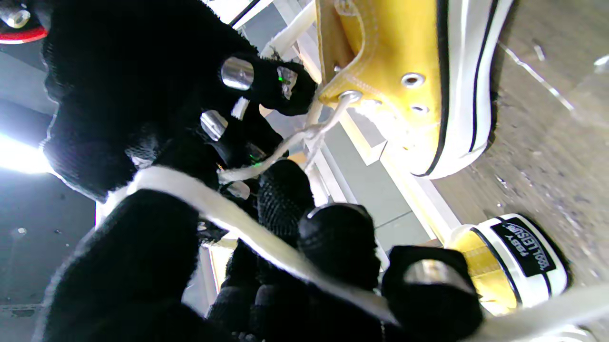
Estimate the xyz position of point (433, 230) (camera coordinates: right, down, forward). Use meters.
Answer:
(0.242, 0.081, 0.455)

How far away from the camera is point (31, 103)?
2.404 metres

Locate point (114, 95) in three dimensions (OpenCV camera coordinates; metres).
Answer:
(-0.080, -0.039, 0.114)

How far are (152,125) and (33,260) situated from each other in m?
2.888

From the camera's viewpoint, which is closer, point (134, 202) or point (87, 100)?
point (134, 202)

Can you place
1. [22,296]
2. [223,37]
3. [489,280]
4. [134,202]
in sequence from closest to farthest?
[134,202] < [223,37] < [489,280] < [22,296]

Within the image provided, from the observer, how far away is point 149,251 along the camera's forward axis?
0.059 m

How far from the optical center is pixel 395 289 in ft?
0.212

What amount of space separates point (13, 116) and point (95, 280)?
3.358 m

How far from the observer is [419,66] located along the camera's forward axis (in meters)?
0.095

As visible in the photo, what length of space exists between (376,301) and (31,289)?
2935 mm

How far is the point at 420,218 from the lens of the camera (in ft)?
1.570

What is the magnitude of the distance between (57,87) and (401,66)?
140 mm

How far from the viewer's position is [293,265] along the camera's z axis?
0.233ft

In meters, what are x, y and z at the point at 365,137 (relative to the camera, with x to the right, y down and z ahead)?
(0.158, -0.106, 0.581)

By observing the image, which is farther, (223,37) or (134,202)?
(223,37)

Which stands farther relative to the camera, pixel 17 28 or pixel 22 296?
pixel 22 296

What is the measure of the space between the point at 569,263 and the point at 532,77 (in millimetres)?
135

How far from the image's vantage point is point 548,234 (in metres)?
0.168

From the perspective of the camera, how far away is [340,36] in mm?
111

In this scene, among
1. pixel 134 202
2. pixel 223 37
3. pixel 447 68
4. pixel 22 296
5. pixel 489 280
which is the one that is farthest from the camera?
pixel 22 296

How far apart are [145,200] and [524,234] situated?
0.227 metres

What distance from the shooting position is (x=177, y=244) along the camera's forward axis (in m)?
0.064
